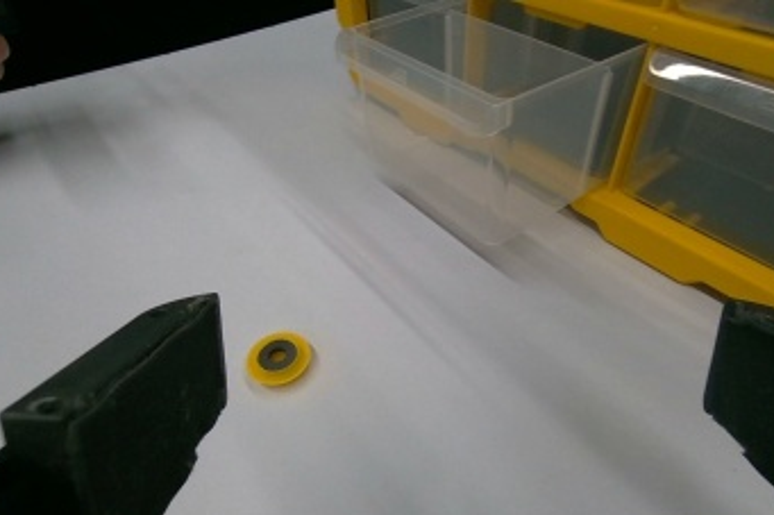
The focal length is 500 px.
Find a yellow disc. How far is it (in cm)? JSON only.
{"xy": [280, 355], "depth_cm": 23.3}
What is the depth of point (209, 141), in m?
0.39
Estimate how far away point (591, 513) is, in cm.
17.9
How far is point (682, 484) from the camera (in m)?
0.18
